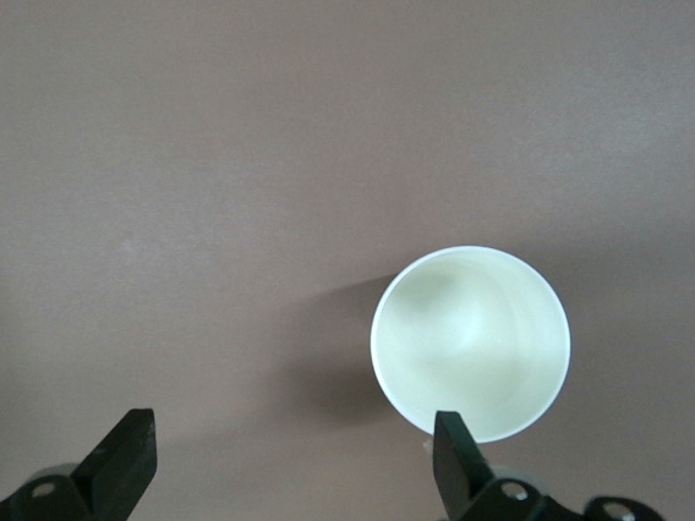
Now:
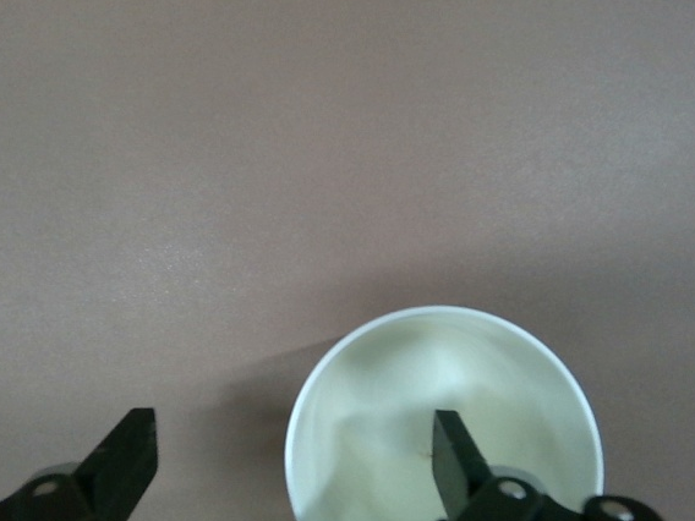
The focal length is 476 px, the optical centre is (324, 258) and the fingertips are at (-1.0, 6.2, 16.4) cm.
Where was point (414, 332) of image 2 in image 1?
[446, 276]
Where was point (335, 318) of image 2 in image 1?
[387, 261]
